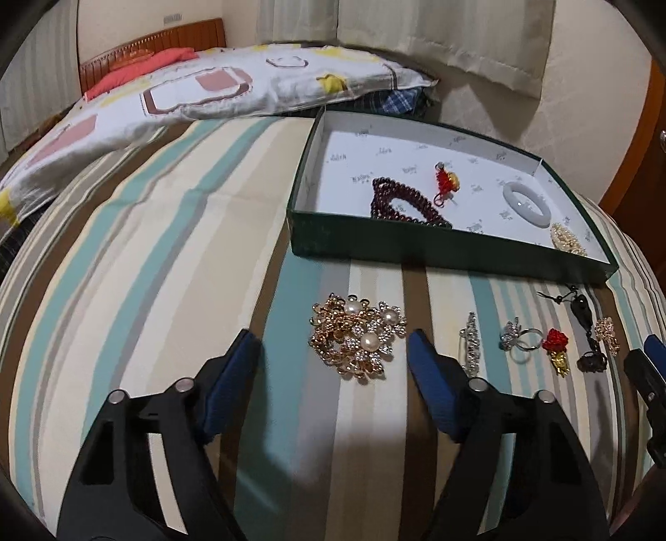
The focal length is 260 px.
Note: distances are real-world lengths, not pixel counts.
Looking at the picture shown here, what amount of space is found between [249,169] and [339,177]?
0.083 metres

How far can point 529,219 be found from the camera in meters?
0.205

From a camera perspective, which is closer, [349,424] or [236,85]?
[349,424]

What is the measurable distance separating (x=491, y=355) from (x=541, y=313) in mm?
67

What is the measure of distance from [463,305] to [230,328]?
0.134 m

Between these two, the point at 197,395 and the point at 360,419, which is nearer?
the point at 197,395

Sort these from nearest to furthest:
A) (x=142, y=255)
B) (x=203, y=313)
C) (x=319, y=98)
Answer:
(x=203, y=313), (x=142, y=255), (x=319, y=98)

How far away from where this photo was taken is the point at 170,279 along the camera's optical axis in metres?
0.137

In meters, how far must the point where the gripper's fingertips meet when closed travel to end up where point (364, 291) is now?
0.031

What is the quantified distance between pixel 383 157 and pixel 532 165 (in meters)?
0.246

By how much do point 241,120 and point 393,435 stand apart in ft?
1.281

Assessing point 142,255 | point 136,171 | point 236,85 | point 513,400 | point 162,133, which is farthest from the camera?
point 236,85

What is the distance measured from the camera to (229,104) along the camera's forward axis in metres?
0.410

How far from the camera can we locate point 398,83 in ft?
2.045

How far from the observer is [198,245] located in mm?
155

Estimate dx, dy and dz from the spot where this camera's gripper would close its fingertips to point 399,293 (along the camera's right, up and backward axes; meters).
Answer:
(0.039, 0.020, -0.013)

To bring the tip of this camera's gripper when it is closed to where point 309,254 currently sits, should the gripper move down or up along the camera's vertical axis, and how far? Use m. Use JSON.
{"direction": "up", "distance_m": 0.043}

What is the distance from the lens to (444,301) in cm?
14.2

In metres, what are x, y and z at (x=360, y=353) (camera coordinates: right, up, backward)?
(0.013, -0.040, -0.118)

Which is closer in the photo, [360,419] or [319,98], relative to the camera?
[360,419]

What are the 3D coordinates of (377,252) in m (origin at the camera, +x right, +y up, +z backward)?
(0.026, 0.010, -0.150)

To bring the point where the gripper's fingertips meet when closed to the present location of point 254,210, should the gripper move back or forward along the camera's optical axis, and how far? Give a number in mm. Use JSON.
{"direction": "forward", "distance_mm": 49}

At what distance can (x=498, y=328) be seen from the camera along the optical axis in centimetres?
13.2

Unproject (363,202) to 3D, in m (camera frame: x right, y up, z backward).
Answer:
(0.024, 0.052, -0.193)

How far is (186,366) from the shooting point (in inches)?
4.18

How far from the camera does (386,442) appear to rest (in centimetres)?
9.3

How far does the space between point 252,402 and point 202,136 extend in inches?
12.53
